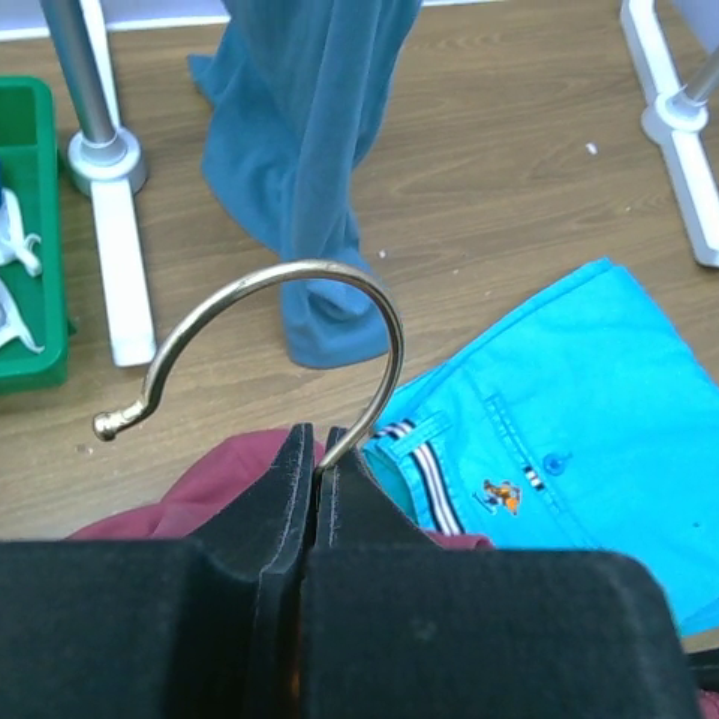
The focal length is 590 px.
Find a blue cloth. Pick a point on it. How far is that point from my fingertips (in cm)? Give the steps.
Where the fingertips would meet: at (324, 440), depth ~ 14.9 cm
Blue cloth: at (577, 430), depth ~ 44.1 cm
Ahead = object depth - fingertip depth = 44.1 - 14.9 = 29.2 cm
Right of the fingertips ~ 17.8 cm
Down from the fingertips ~ 2.9 cm
Distance = sqrt(ahead**2 + right**2 + down**2) = sqrt(29.2**2 + 17.8**2 + 2.9**2) = 34.3 cm
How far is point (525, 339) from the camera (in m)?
0.453
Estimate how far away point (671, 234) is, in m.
0.567
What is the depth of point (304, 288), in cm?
41.9
